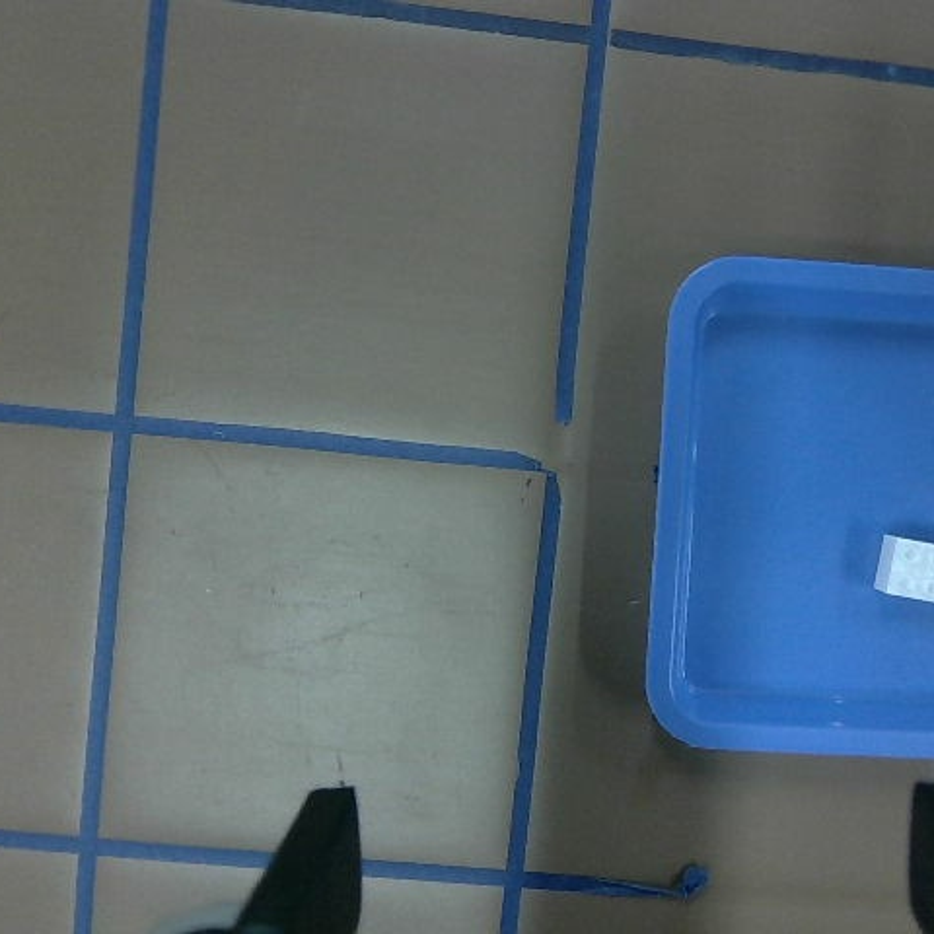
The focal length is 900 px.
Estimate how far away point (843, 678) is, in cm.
52.2
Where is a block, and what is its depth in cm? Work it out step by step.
Pixel: (911, 569)
Edges: (907, 596), (918, 541)
Apparent size = √((918 − 907)² + (596 − 541)²) = 56 px
Physical size ≈ 3.2 cm
Depth = focal length × physical size / apparent size = 900 × 3.2 / 56 = 51.4 cm
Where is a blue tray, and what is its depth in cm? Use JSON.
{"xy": [851, 403], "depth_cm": 51.6}
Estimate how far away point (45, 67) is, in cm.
49.0
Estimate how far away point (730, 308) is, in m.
0.507
